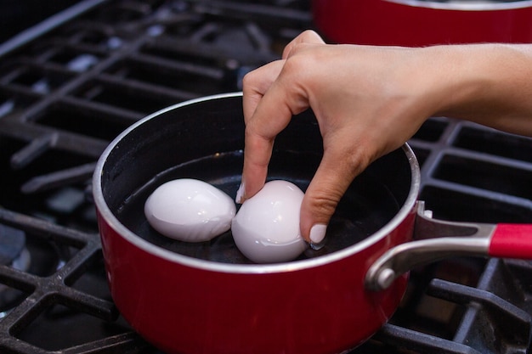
For my depth test, please say which of the saucepan rim seen at 240,267 and the white egg seen at 189,210 is the farther object.
(A) the saucepan rim (B) the white egg
B
distance camera the stainless steel handle bracket seen at 428,247
(A) 39.8 in (B) 20.8 in
B
Give me the range from the camera to point 261,124.
(A) 23.9 in (B) 16.7 in (C) 11.7 in (D) 34.1 in
A
distance camera point 472,239
(A) 20.7 in (B) 74.3 in (C) 10.9 in (D) 39.2 in
A
Tell me the distance between the camera and point 342,30.
(A) 33.8 in (B) 23.8 in
A
Work out how far point 240,300 is from the camera's viewpoint.
(A) 32.3 in (B) 12.7 in (C) 20.3 in (D) 8.0 in
C
Based on this photo, what's the distance between the saucepan rim seen at 240,267 and the white egg seen at 189,210?
(A) 4.6 in (B) 2.2 in
A
